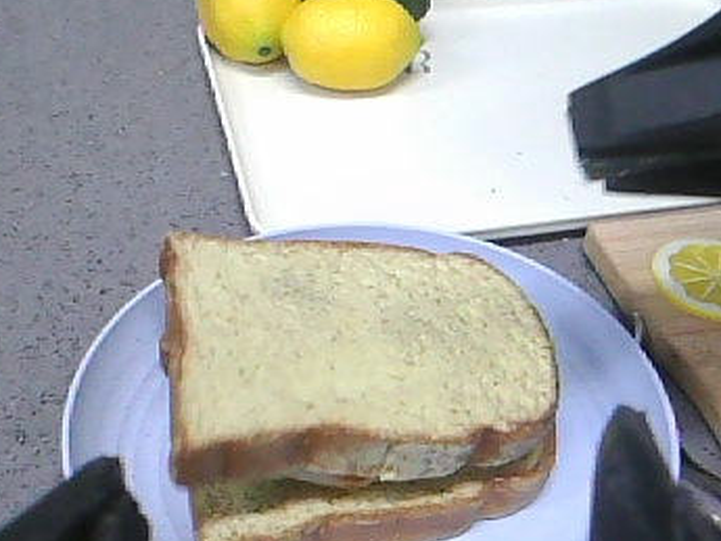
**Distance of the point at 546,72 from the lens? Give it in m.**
Looks like 0.649 m.

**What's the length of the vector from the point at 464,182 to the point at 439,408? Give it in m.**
approx 0.234 m

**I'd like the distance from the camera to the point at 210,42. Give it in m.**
Approximately 0.641 m.

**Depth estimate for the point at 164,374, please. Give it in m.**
Approximately 0.419 m.

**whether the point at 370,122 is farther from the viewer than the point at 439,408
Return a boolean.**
true

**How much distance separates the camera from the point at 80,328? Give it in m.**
Its depth is about 0.452 m.

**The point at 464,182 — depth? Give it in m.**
Roughly 0.550 m.

